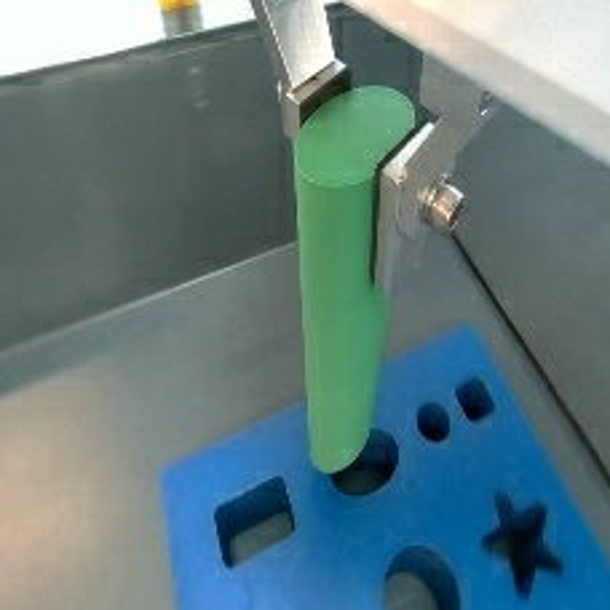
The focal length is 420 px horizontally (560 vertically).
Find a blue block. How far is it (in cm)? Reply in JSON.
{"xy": [322, 584], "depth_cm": 22.9}
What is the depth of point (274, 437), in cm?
26.8
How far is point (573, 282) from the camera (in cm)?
34.0
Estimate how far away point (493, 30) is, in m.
0.072
